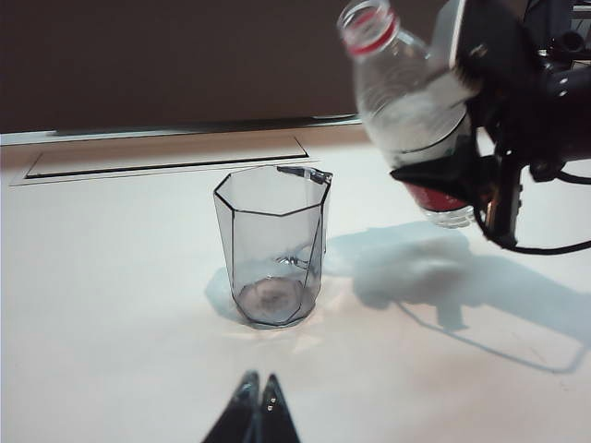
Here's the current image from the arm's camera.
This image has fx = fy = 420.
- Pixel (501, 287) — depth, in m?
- About 0.370 m from the camera.
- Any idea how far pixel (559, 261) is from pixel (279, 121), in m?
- Close to 0.495 m.
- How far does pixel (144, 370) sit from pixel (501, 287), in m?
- 0.298 m or so.
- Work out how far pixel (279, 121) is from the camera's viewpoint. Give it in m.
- The depth is 0.743 m.
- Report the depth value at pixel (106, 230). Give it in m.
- Approximately 0.443 m.
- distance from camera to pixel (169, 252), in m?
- I'd say 0.411 m.
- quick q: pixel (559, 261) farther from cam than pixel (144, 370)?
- Yes.
